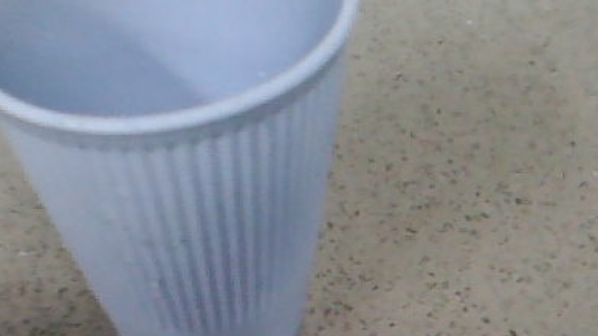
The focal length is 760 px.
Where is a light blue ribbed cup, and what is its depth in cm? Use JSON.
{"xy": [157, 54], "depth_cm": 20.2}
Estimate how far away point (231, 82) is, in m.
0.21
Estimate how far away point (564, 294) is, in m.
0.23
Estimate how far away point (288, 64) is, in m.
0.19
